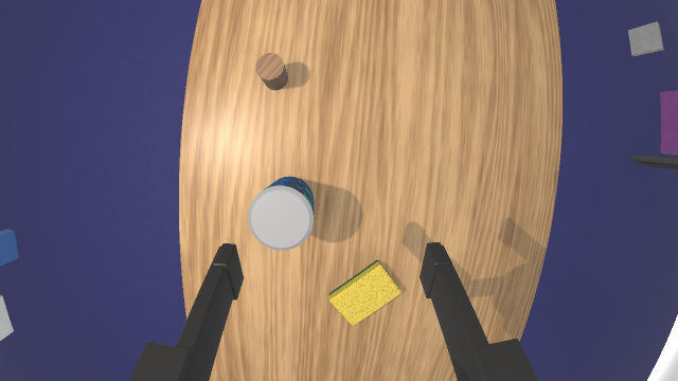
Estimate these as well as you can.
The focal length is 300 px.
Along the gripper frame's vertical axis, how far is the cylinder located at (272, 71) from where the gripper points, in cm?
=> Up by 7.4 centimeters.
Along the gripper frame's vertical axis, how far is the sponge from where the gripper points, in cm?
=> Down by 21.8 centimeters.
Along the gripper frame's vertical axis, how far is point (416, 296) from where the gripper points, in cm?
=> Down by 25.3 centimeters.
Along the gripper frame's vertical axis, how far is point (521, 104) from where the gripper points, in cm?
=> Up by 3.5 centimeters.
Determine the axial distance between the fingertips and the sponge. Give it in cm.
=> 18.4 centimeters.
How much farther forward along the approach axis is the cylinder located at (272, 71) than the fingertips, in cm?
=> 24.2 centimeters.
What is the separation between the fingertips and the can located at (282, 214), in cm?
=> 15.2 centimeters.
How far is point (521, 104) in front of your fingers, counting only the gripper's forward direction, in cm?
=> 31.7 centimeters.
